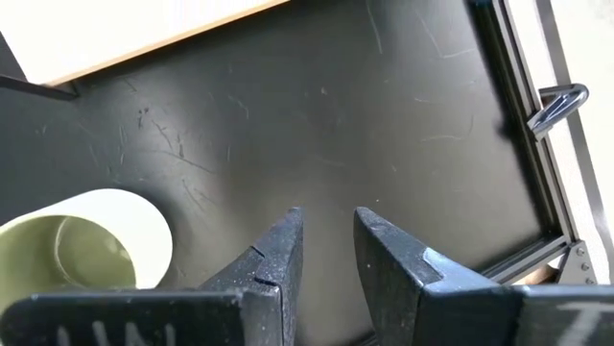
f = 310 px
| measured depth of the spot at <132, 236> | 0.208 m |
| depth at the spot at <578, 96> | 0.323 m |
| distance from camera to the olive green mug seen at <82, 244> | 0.273 m |
